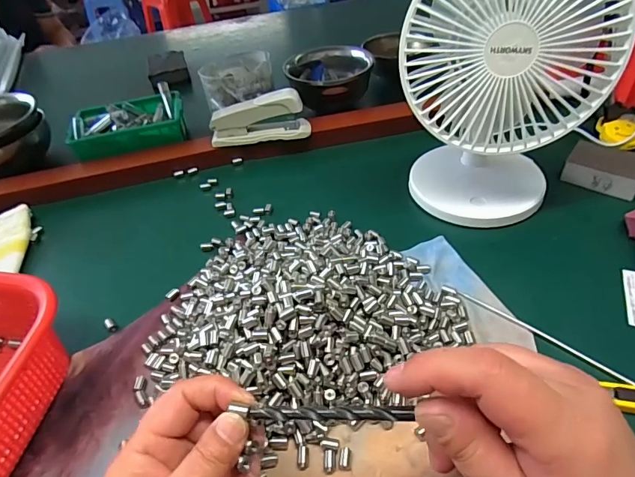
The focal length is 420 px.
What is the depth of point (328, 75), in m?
0.59
